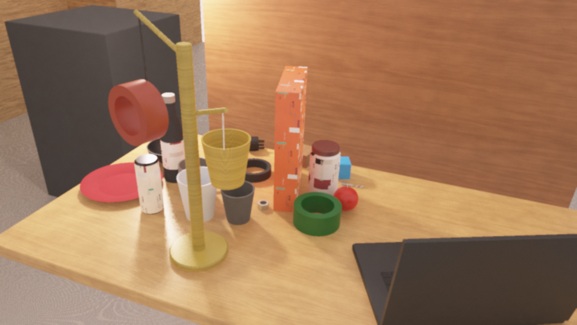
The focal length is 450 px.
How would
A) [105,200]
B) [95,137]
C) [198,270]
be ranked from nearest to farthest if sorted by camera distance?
[198,270], [105,200], [95,137]

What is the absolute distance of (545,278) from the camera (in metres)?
0.709

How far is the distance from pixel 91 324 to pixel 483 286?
1.623 m

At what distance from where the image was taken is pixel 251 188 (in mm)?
1022

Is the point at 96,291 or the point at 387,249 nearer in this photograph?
the point at 387,249

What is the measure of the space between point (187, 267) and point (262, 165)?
1.462 ft

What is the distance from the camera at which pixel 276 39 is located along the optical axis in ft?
4.952

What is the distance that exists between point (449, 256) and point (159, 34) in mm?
580

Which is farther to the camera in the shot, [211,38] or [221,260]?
[211,38]

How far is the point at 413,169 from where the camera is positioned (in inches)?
60.50

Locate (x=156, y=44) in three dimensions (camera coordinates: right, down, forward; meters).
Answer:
(-0.694, -0.617, 2.349)

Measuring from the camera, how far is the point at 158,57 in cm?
238.4

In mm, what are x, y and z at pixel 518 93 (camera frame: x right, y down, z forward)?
(675, -203, 1316)

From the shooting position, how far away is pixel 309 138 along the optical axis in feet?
5.342

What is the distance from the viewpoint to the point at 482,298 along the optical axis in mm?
725

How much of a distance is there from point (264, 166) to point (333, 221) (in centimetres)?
32.9

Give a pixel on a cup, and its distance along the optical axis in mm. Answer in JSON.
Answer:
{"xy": [227, 160], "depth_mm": 772}

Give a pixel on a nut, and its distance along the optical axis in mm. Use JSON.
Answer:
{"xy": [263, 204], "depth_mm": 1069}

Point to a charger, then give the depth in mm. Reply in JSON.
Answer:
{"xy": [255, 144], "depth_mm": 1324}

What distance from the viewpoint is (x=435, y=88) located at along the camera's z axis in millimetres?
1395
